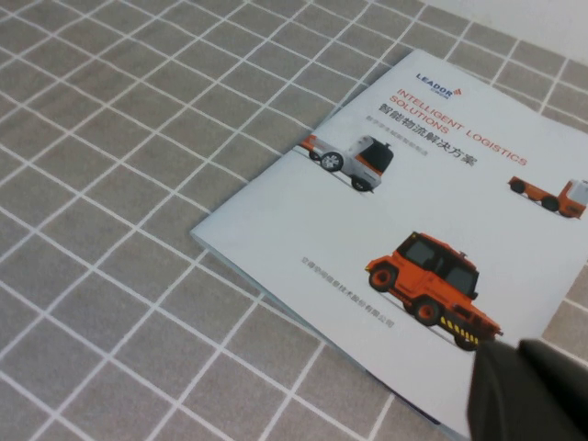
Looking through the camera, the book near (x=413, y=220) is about 40.3 cm away.
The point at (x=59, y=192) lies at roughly 38.5 cm from the camera.
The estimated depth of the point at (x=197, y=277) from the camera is 35.8 cm.
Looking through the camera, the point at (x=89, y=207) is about 38.0 cm away.
